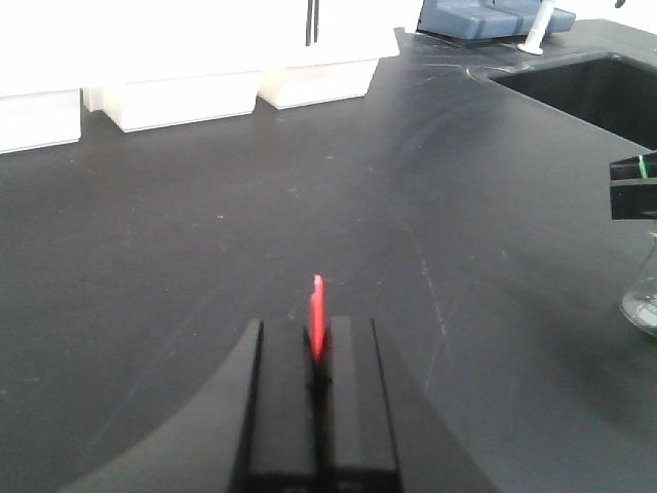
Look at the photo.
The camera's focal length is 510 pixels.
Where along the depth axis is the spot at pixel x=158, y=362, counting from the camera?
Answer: Roughly 242 millimeters.
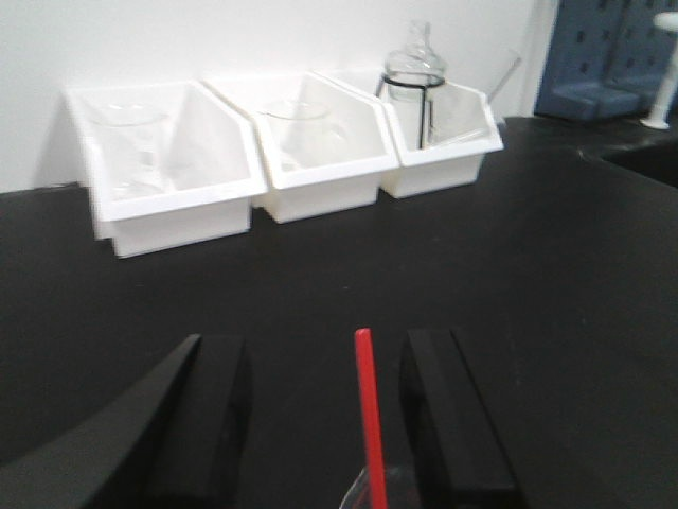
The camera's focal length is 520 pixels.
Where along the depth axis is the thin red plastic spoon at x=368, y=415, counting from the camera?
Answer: Roughly 235 millimeters.
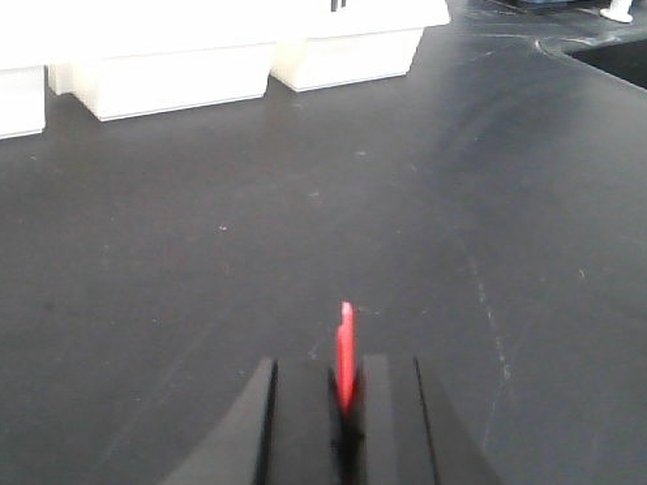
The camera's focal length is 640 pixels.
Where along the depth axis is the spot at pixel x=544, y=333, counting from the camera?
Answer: Roughly 317 millimeters.
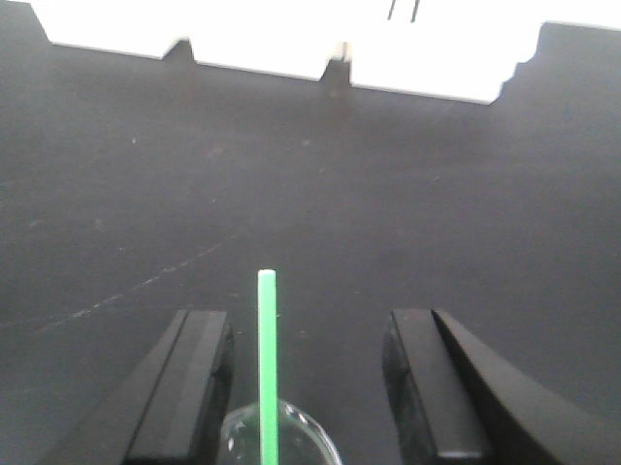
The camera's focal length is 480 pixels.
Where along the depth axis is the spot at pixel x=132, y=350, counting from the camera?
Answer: Roughly 252 millimeters.
